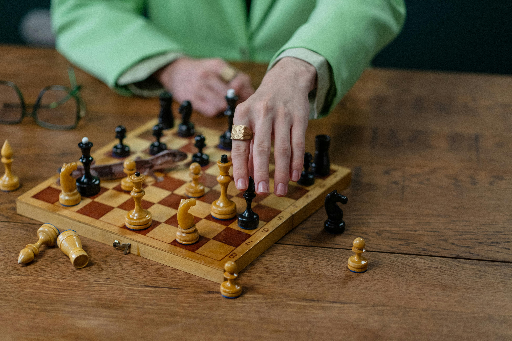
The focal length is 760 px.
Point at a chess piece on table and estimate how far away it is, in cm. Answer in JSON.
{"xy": [223, 201], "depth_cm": 79.3}
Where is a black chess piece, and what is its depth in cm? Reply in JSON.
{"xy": [230, 115], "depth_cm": 97.4}
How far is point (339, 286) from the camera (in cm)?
71.5
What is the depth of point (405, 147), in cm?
99.1
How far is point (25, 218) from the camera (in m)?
0.81
